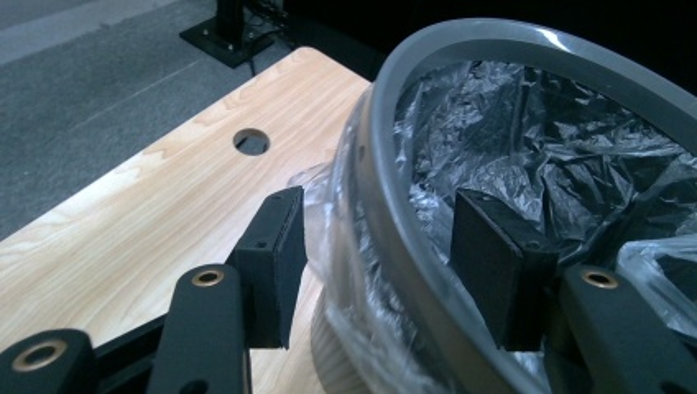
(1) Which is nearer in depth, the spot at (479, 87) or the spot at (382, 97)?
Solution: The spot at (382, 97), it seems.
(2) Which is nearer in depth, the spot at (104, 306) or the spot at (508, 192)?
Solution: The spot at (508, 192), it seems.
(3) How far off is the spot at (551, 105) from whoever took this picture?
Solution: The spot at (551, 105) sits about 10.2 inches away.
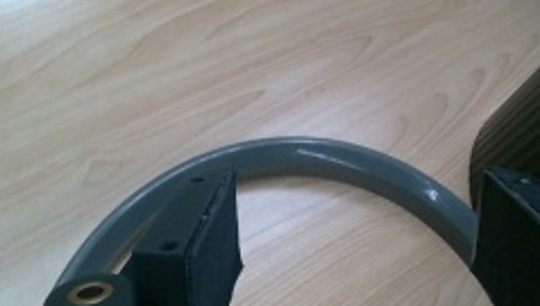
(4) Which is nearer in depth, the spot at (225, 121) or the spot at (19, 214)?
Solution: The spot at (19, 214), it seems.
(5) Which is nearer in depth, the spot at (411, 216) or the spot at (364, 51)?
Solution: The spot at (411, 216), it seems.
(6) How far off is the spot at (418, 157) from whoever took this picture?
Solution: The spot at (418, 157) sits about 11.9 inches away.
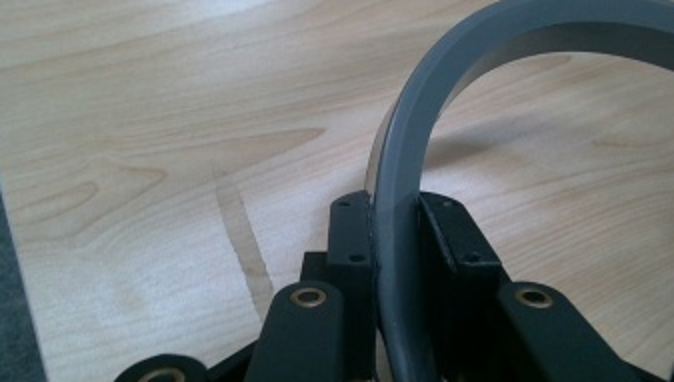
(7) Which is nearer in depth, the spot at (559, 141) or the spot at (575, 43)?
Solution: The spot at (575, 43), it seems.
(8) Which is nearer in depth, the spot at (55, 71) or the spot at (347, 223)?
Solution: The spot at (347, 223), it seems.
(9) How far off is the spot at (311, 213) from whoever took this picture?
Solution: The spot at (311, 213) sits about 7.4 inches away.
